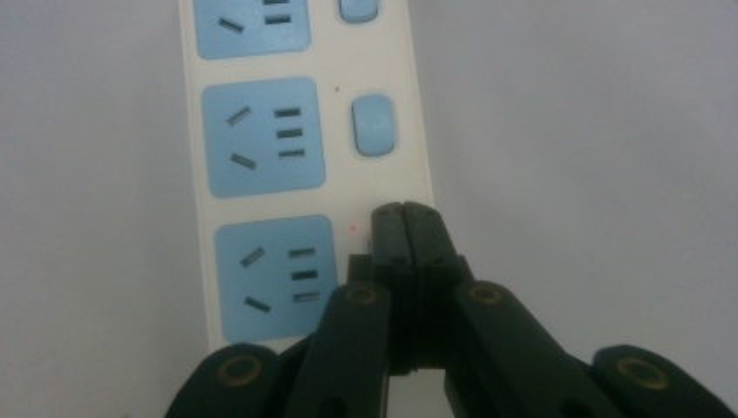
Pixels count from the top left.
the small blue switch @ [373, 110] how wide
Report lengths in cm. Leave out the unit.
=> 1.1
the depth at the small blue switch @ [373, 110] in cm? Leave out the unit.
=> 11.4
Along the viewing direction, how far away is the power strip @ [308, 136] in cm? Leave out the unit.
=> 11.3
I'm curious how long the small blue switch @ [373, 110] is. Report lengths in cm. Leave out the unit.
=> 1.8
